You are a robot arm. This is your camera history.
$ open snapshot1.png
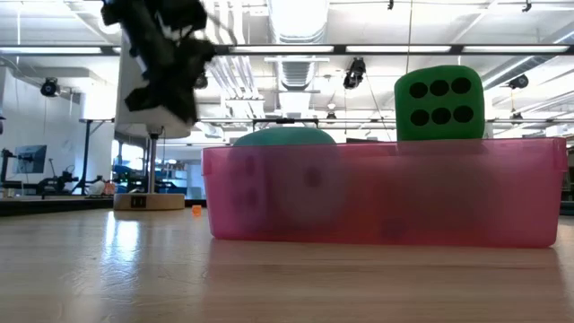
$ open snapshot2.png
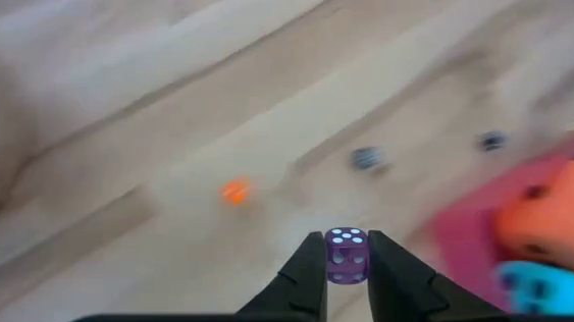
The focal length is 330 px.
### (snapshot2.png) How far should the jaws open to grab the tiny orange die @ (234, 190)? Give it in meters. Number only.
0.022

